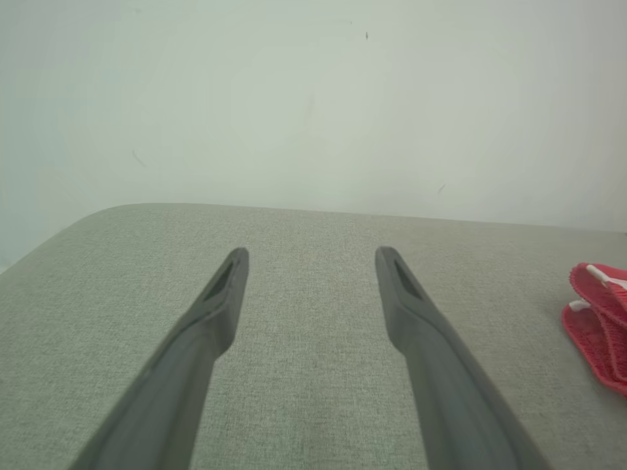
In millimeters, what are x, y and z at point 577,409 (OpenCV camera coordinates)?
(181, 120, 205)

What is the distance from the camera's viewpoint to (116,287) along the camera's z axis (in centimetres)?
28.6

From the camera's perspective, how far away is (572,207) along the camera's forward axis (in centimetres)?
65.4

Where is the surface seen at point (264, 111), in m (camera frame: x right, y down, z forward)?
(-0.087, -0.221, 0.573)

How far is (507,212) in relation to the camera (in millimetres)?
660

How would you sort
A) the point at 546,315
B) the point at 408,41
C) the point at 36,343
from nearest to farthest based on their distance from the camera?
the point at 36,343
the point at 546,315
the point at 408,41

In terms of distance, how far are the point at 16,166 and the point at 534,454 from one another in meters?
0.850

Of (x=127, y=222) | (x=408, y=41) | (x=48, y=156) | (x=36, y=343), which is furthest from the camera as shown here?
(x=48, y=156)

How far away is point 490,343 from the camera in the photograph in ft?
0.816

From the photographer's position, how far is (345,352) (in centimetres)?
23.4

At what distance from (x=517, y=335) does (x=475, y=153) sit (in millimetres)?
447

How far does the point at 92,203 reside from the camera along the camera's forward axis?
63.3 cm

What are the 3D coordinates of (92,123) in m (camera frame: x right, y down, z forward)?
(-0.407, -0.206, 0.570)

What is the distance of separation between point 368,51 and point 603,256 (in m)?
0.462

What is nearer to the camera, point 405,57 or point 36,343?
point 36,343

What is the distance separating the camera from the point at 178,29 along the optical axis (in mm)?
516

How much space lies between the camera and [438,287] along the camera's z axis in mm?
306

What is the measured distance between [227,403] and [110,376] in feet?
0.282

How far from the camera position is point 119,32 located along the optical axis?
51.4cm

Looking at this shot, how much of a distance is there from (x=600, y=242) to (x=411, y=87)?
38.3cm

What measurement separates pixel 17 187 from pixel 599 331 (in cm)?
93.3

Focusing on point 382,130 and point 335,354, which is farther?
point 382,130

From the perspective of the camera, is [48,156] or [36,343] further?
[48,156]
